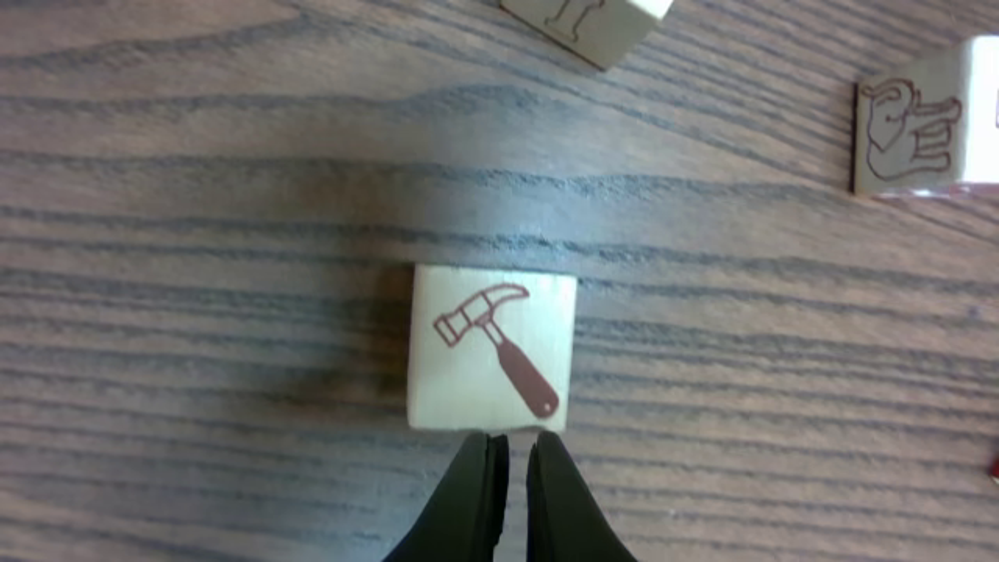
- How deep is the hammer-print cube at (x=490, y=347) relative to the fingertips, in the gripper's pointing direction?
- ~0.9 centimetres
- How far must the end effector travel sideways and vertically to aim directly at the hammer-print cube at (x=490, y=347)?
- left by 0.1 centimetres and up by 2.0 centimetres
